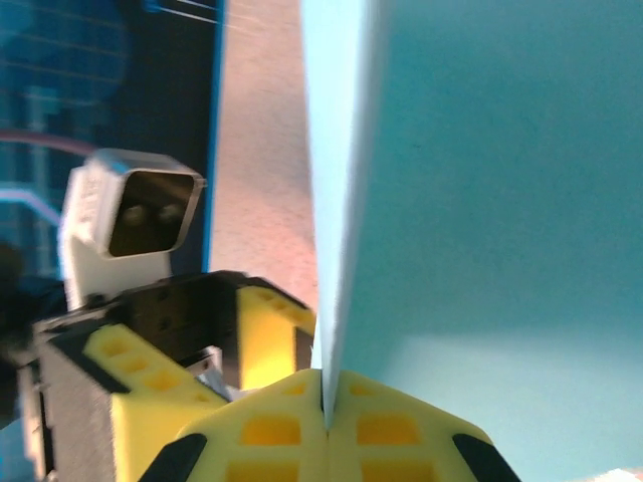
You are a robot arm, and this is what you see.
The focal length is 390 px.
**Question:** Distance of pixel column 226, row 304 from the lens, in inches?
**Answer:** ~8.5 in

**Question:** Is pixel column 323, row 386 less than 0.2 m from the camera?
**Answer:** yes

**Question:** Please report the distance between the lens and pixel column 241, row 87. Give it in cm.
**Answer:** ~49.7 cm

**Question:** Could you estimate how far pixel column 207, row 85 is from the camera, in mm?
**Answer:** ~626 mm

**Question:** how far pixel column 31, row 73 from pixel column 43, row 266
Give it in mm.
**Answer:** ~272 mm

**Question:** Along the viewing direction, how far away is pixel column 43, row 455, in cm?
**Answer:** ~14.4 cm

